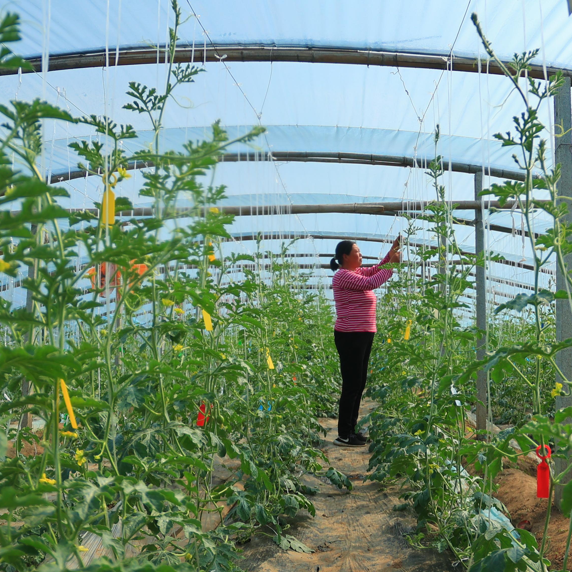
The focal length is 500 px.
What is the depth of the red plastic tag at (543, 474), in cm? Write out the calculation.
Edge pixels: (544, 445), (544, 498)
Real size: about 17.4 cm
Size in the image = 498 - 445 = 53 px
Depth = focal length * real size / size in the image = 500 * 17.4 / 53 = 164.2 cm
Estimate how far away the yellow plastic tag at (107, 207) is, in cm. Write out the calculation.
Edge pixels: (109, 188), (107, 225)
Real size: about 10.4 cm
Size in the image = sqrt((109 - 107)^2 + (225 - 188)^2) = 37 px
Depth = focal length * real size / size in the image = 500 * 10.4 / 37 = 140.5 cm
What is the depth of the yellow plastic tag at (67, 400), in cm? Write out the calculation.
Edge pixels: (61, 379), (75, 429)
Real size: about 12.1 cm
Size in the image = sqrt((75 - 61)^2 + (429 - 379)^2) = 52 px
Depth = focal length * real size / size in the image = 500 * 12.1 / 52 = 116.3 cm
